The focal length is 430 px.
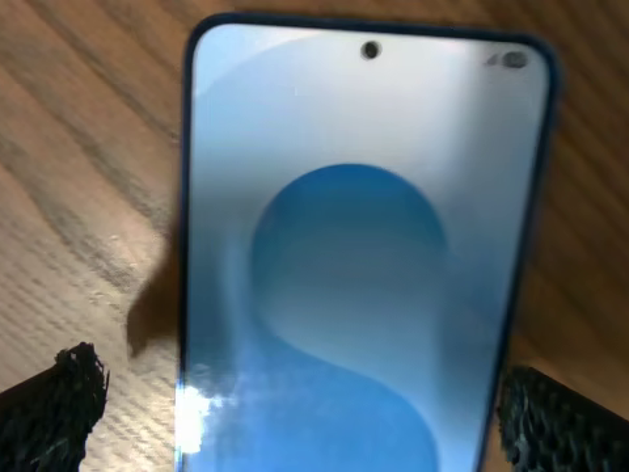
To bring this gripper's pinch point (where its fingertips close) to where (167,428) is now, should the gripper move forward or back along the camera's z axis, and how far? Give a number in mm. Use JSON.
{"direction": "forward", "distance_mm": 17}

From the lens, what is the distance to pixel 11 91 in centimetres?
9.4

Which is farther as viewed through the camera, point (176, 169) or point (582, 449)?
point (176, 169)

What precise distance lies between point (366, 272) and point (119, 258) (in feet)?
0.20

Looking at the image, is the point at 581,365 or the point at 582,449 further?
the point at 581,365

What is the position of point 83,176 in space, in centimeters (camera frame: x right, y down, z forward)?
(-5.5, -1.4, 9.8)

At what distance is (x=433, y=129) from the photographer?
0.306 feet

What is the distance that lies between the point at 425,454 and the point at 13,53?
136mm

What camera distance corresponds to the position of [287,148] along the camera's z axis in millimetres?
93

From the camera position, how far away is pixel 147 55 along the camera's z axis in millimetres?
93

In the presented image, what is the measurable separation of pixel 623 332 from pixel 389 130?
7.8cm

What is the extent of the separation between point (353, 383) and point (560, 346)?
53 mm

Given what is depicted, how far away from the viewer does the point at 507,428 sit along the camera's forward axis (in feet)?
0.32

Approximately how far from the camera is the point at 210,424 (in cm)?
10.5

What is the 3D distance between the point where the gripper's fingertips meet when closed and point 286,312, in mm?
17

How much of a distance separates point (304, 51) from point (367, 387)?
3.08 inches

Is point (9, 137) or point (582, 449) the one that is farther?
point (9, 137)

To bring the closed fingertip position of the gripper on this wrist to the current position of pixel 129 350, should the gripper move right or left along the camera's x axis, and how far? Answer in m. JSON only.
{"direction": "left", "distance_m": 0.044}

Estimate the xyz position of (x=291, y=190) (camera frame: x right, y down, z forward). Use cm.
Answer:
(-0.5, -1.0, 9.5)

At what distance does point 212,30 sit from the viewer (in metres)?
0.09

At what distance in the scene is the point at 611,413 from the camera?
0.07 m

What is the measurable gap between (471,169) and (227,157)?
0.05m

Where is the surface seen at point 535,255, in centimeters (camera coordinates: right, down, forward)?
(5.3, 0.5, 10.3)

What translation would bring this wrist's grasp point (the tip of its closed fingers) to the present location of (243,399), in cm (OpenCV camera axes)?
(-1.4, 0.6, 0.9)

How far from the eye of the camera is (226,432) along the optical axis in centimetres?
10.6
